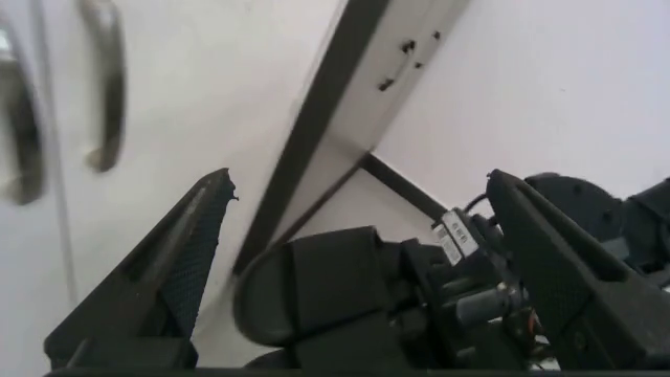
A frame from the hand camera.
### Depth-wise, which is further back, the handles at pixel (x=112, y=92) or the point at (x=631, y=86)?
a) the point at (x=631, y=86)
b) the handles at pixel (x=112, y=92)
a

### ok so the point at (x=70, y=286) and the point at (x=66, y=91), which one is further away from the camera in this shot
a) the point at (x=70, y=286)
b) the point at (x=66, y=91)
a

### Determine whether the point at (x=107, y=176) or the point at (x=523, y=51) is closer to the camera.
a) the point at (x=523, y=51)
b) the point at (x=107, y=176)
b

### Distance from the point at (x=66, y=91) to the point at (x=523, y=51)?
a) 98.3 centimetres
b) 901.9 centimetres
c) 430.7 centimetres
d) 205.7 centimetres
a

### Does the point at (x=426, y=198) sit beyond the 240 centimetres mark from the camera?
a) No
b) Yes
a

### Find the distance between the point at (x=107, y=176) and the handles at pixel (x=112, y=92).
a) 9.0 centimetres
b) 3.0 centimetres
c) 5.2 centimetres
c

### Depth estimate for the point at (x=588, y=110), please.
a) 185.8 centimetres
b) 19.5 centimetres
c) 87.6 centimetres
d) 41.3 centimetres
c

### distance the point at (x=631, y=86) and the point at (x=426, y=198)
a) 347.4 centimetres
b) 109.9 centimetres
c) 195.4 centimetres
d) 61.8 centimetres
d

